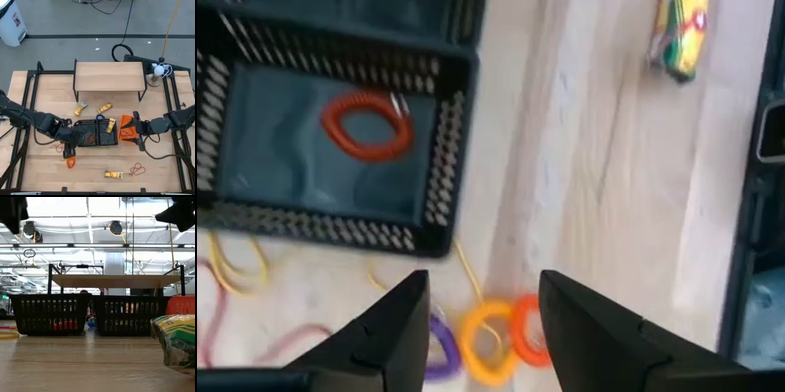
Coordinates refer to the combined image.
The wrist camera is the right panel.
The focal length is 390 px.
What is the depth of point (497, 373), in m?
0.252
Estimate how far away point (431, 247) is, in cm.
21.0
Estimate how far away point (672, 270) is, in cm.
28.3
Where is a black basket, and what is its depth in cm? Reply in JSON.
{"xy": [451, 127], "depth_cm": 22.4}
